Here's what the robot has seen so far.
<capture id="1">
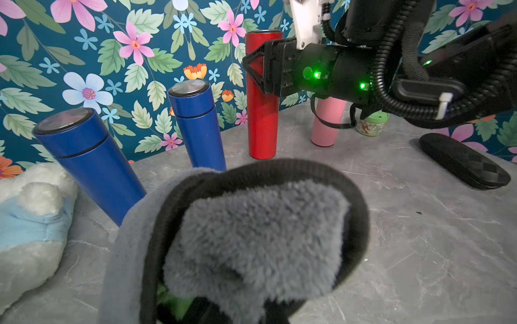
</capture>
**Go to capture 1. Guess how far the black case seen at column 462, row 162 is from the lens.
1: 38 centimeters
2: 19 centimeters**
1

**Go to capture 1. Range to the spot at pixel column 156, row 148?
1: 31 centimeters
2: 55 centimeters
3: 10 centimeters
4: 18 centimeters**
2

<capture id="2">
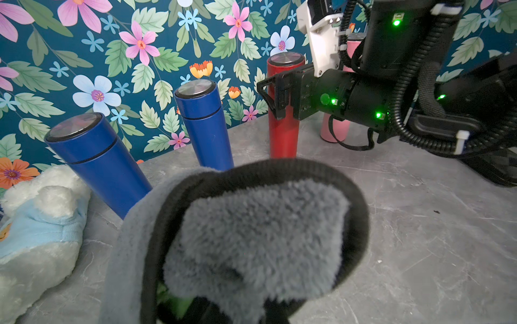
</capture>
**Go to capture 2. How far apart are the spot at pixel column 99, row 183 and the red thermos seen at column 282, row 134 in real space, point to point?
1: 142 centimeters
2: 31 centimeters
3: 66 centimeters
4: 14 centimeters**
2

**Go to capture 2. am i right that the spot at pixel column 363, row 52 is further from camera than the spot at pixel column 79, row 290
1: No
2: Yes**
1

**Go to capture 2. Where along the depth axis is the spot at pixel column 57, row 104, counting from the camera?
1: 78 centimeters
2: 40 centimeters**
2

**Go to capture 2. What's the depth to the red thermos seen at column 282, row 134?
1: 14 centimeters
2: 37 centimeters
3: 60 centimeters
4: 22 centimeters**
2

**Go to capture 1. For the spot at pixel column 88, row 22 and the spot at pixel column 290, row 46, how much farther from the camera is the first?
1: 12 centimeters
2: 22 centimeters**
1

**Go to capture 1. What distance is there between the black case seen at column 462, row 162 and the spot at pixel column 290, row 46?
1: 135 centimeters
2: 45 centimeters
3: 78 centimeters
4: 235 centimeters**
2

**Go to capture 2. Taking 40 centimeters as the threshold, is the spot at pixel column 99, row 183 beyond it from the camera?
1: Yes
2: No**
2

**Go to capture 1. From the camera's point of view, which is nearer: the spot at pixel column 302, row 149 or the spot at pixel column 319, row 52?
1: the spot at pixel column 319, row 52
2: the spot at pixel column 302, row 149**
1

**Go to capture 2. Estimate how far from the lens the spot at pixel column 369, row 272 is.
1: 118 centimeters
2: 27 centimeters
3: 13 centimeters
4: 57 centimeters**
2

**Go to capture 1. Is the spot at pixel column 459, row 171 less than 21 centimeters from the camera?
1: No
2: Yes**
1

